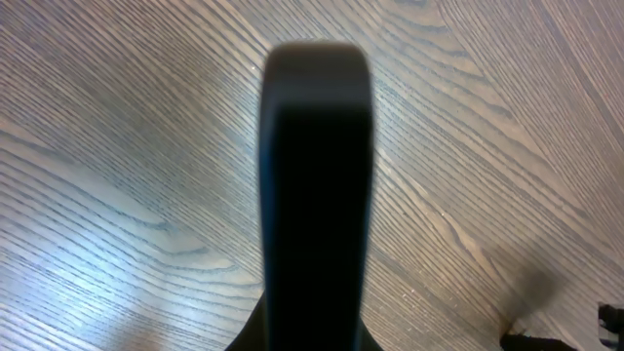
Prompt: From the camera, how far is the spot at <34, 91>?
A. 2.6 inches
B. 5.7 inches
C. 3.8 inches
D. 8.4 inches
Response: D

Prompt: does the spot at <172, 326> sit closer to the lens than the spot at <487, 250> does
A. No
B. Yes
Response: B

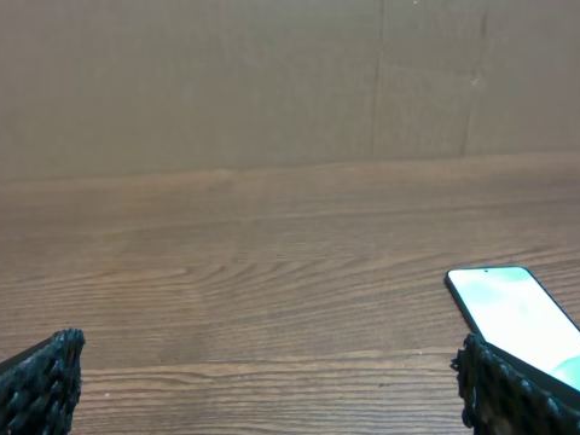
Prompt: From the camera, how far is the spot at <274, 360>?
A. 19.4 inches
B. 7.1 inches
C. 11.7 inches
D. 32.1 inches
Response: C

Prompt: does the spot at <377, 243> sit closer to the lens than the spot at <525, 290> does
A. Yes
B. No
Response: B

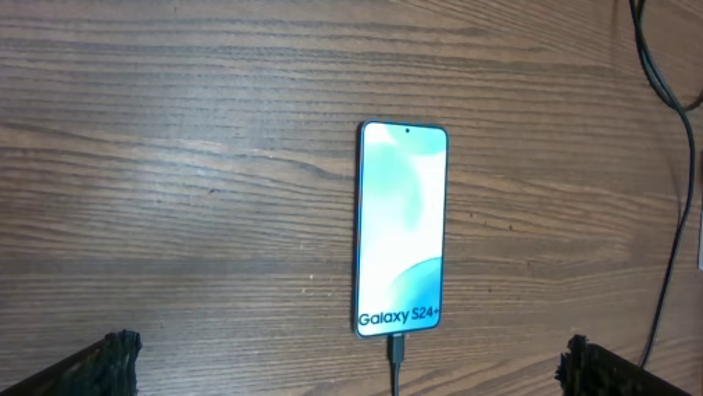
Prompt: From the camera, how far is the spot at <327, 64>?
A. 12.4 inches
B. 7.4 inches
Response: A

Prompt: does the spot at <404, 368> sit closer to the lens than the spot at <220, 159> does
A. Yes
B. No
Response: B

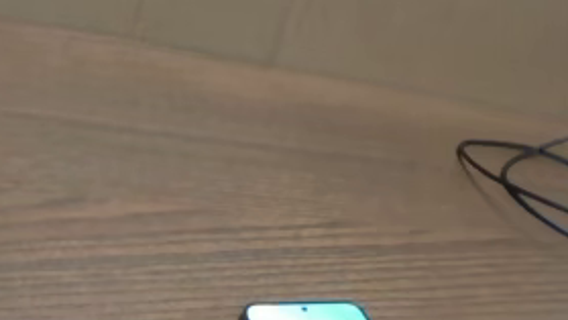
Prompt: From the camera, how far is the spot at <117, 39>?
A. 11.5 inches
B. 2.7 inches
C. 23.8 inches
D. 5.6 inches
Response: C

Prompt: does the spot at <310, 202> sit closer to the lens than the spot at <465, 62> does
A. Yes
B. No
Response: A

